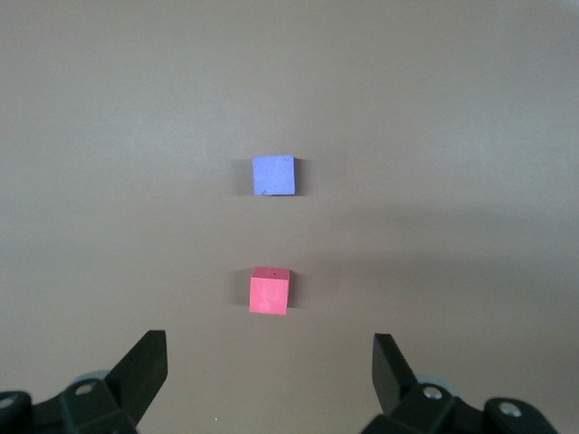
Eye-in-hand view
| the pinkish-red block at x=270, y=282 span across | 0.06 metres |
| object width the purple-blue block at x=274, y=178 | 0.06 metres |
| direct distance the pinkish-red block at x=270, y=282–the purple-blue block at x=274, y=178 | 0.16 metres |
